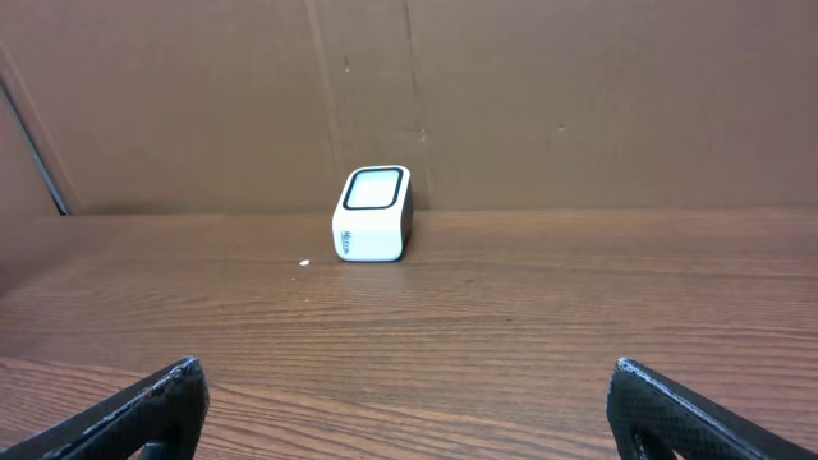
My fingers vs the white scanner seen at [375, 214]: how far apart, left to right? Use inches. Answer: Left: 1.6 inches
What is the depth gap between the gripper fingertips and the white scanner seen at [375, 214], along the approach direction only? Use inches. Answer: 15.9 inches
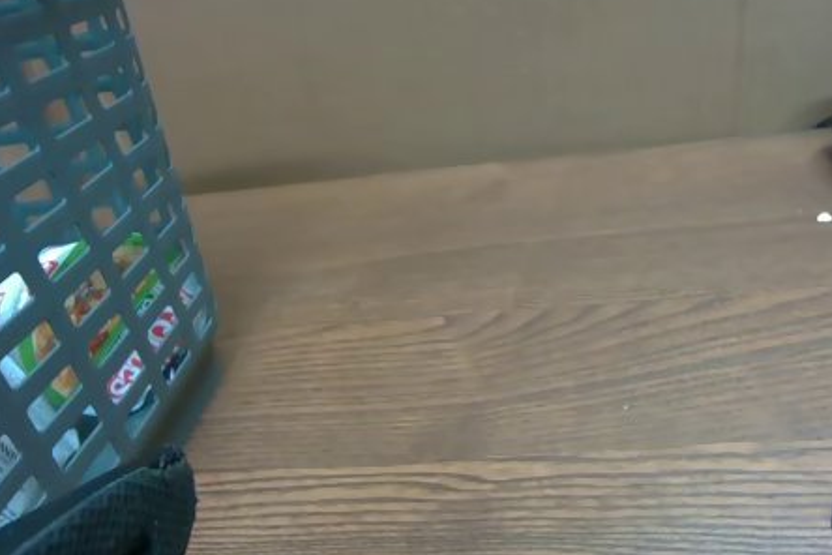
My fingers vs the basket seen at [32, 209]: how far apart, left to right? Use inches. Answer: Left: 7.2 inches
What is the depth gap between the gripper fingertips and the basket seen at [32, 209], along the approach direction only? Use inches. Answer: 5.9 inches
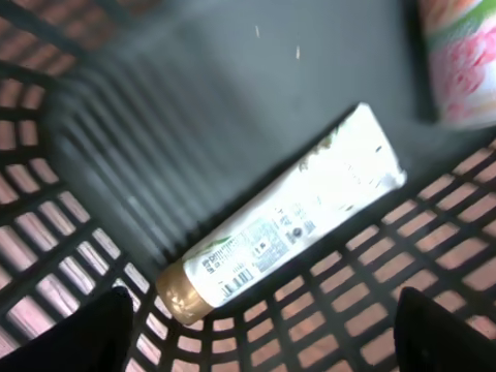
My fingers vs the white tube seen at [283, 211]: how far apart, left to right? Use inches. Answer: Right: 0.7 inches
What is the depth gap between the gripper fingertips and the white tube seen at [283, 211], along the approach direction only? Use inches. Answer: 5.6 inches
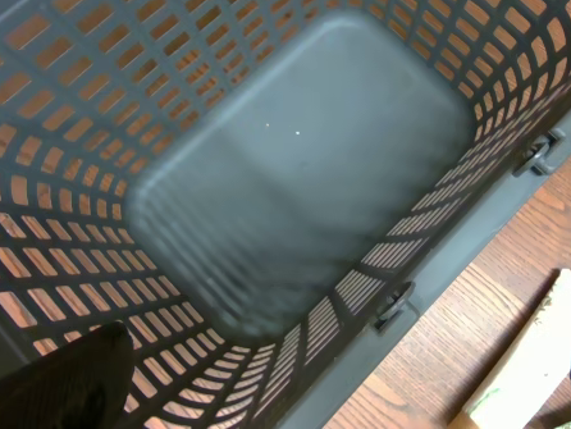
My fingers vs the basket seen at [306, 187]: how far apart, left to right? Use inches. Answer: Left: 1.7 inches
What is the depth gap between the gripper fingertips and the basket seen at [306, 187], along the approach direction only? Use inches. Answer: 13.0 inches
